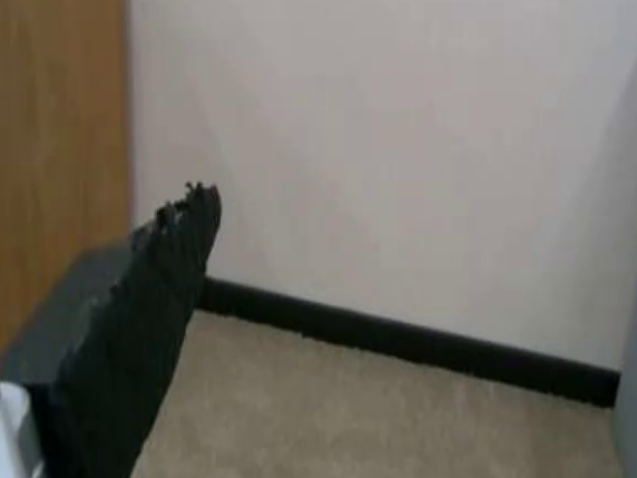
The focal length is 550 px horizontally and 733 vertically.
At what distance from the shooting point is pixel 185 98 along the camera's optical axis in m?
0.924

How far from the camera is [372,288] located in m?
0.906

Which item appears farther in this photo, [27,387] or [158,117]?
[158,117]

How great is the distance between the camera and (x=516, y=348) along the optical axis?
33.76 inches

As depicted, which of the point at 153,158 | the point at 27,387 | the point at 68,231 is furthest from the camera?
the point at 153,158

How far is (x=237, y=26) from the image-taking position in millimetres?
873

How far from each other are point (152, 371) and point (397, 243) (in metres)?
0.792

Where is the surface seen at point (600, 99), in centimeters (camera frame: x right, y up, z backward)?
(40.9, 15.1, -73.4)

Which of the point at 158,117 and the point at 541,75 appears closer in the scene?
the point at 541,75

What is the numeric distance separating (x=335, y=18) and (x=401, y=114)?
0.484 feet

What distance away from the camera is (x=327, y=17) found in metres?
0.828

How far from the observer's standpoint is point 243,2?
33.94 inches

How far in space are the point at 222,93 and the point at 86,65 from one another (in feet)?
0.629

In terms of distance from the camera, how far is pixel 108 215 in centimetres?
92.4

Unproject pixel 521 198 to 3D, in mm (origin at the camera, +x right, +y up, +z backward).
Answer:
(312, 46, -800)

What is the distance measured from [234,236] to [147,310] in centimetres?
86.4

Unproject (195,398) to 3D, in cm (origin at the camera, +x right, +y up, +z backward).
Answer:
(-16.8, -16.8, -81.0)

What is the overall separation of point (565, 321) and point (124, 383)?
849mm

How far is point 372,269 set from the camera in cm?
89.8

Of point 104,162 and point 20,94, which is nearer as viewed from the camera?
point 20,94

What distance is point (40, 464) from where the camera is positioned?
78mm

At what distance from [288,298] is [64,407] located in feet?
2.865

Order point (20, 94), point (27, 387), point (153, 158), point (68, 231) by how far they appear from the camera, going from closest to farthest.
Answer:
point (27, 387)
point (20, 94)
point (68, 231)
point (153, 158)
